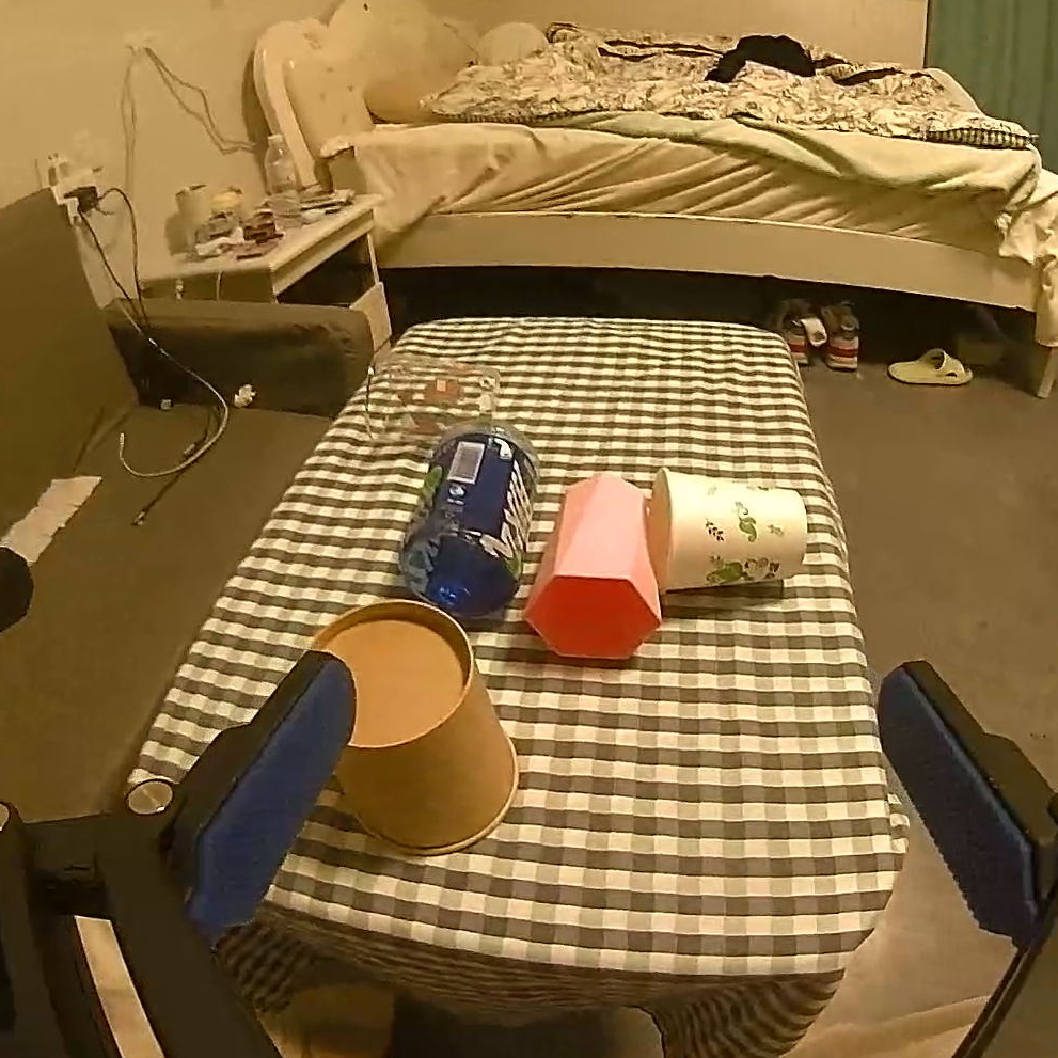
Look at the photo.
> First claim: the brown paper cup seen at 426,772 is nearer the camera than the blue bottle seen at 461,555. Second claim: the blue bottle seen at 461,555 is nearer the camera than the brown paper cup. Which is true, the second claim or the first claim?
The first claim.
> For an observer way out past the brown paper cup and the blue bottle seen at 461,555, facing the camera, which would be the background object, the blue bottle seen at 461,555 or the brown paper cup?
The brown paper cup.
